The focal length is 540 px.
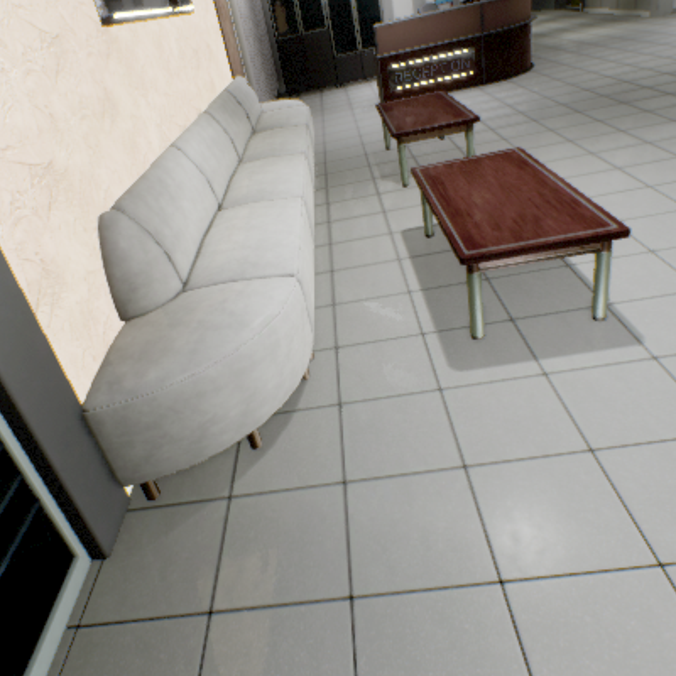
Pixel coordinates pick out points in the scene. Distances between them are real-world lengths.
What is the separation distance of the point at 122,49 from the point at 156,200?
1151mm

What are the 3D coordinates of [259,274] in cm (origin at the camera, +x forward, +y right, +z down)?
(275, -41, -33)

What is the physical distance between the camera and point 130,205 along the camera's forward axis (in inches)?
101

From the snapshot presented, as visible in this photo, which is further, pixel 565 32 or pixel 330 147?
pixel 565 32

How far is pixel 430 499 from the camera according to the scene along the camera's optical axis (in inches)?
86.7

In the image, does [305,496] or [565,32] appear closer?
[305,496]

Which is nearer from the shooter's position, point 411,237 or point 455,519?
point 455,519

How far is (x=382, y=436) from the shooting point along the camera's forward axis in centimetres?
252

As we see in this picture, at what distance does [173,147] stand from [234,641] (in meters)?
2.87

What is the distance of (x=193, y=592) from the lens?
203 cm

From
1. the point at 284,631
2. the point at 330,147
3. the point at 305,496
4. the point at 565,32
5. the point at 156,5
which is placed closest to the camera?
the point at 284,631

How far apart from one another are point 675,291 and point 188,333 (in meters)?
2.61

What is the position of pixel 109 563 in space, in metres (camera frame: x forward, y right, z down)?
(2.18, -0.93, 0.90)

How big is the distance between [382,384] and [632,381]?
1.14m

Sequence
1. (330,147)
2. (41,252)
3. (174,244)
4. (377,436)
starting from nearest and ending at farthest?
(41,252) < (377,436) < (174,244) < (330,147)

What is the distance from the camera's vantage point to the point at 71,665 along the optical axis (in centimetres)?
187

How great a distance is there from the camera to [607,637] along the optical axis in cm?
171

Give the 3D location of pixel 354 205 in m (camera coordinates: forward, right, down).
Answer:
(5.08, 0.14, -1.28)

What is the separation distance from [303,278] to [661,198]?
2918 mm

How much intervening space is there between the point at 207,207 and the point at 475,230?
1702 millimetres

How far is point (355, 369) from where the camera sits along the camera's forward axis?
297cm

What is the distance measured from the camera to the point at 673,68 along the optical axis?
7.23 meters

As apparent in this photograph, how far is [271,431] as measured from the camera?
2669mm
